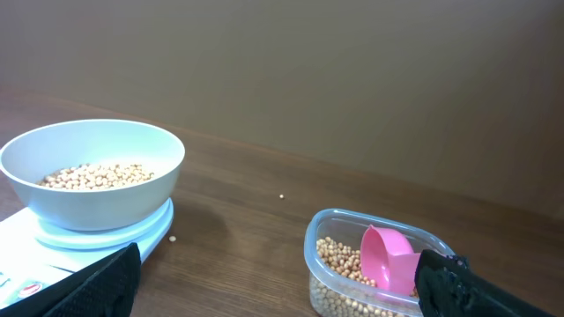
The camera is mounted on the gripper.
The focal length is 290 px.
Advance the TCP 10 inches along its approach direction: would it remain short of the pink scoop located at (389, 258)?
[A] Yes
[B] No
[B]
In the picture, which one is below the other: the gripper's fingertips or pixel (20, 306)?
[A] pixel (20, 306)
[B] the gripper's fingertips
[A]
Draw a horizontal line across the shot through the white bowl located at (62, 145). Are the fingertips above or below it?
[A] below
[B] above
[A]
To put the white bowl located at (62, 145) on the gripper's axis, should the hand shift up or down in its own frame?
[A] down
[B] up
[A]
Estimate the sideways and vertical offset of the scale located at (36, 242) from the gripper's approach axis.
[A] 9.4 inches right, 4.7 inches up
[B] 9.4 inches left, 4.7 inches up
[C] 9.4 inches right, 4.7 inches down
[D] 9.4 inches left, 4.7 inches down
[D]
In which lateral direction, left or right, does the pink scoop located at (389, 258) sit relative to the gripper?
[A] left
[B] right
[B]
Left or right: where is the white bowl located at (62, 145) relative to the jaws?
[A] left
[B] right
[A]
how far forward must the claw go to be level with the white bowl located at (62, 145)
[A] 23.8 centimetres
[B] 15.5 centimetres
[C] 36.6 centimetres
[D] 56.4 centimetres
[A]
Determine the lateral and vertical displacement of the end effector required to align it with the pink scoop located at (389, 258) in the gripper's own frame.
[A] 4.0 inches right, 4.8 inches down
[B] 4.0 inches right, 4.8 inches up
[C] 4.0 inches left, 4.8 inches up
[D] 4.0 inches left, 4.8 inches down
[A]
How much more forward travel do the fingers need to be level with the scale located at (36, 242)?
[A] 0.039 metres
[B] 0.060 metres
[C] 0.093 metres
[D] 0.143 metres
[D]
